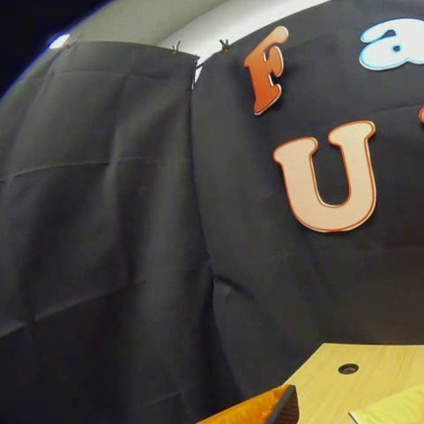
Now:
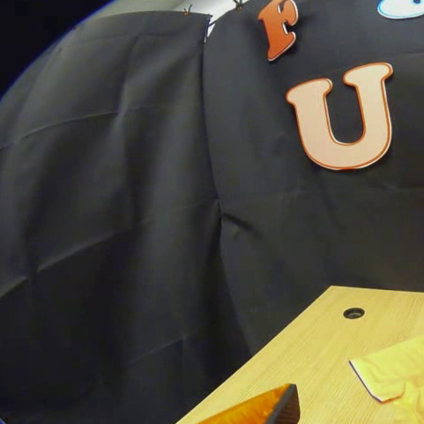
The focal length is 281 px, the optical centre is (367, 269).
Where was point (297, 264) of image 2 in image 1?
[290, 321]
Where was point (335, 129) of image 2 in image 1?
[321, 190]
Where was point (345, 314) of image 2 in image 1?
[339, 370]
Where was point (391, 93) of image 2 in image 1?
[374, 153]
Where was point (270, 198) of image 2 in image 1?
[261, 258]
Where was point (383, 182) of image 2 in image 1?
[370, 243]
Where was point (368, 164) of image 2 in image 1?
[354, 226]
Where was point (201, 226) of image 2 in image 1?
[194, 284]
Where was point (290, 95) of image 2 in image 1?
[277, 154]
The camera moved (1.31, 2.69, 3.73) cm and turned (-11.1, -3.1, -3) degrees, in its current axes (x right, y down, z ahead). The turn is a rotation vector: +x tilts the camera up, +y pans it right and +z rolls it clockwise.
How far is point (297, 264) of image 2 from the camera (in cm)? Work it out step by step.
Same point in image 1: (290, 321)
Lens distortion: too large to triangulate
Depth by eye ≈ 87.4 cm
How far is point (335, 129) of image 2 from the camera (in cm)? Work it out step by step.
Same point in image 1: (321, 190)
Lens distortion: too large to triangulate
Depth by eye ≈ 64.7 cm
